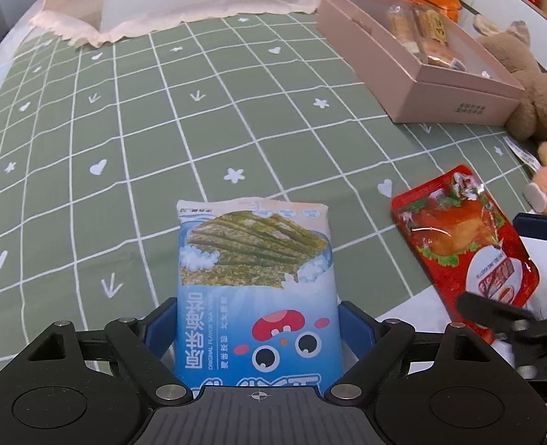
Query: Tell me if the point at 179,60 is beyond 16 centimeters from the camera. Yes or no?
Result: Yes.
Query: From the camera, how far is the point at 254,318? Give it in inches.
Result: 5.2
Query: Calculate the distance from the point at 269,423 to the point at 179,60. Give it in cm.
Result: 32.0
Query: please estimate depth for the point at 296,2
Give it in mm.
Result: 358
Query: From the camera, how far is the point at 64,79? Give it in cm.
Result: 25.2
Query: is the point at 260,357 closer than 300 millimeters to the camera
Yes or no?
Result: Yes.
